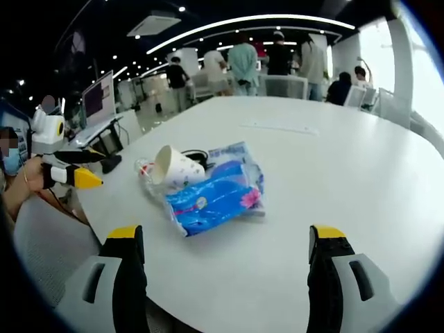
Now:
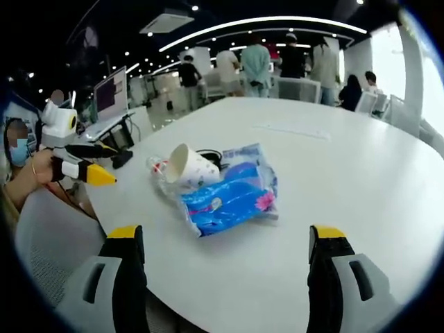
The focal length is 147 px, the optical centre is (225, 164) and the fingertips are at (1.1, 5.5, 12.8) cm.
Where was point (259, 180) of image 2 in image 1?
[244, 178]
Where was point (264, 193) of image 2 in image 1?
[249, 190]
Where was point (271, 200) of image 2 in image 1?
[257, 197]
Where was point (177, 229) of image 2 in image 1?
[164, 230]
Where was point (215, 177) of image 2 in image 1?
[200, 176]
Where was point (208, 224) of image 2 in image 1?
[194, 223]
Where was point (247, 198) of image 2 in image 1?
[232, 196]
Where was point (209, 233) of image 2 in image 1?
[195, 232]
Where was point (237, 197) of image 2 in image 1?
[222, 195]
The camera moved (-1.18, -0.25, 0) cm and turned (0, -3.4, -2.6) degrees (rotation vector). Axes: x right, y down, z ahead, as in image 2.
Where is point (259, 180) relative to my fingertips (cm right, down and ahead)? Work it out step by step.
Same point in image 1: (244, 178)
Lens distortion: small
With the camera's turn undone = (244, 178) rotated by (0, 3.4, 2.6) degrees = (252, 179)
Shift in x = 252 - 259 = -7 px, too small to triangulate
Depth ≈ 23.2 cm
Right of the camera ≈ 5.6 cm
Down from the camera ≈ 2.7 cm
From the fingertips = (right, down, depth) - fingertips = (5.6, 2.7, 23.2) - (1.1, 5.5, 12.8) = (4.5, -2.8, 10.4) cm
Between the fingers? no
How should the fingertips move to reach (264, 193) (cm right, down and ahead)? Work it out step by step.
Same point in image 1: (249, 190)
Lens distortion: small
With the camera's turn undone = (249, 190) rotated by (0, 3.4, 2.6) degrees = (257, 192)
Shift in x = 257 - 264 = -7 px, too small to triangulate
Depth ≈ 22.0 cm
Right of the camera ≈ 6.2 cm
Down from the camera ≈ 4.6 cm
From the fingertips = (right, down, depth) - fingertips = (6.2, 4.6, 22.0) - (1.1, 5.5, 12.8) = (5.1, -0.9, 9.2) cm
Between the fingers? no
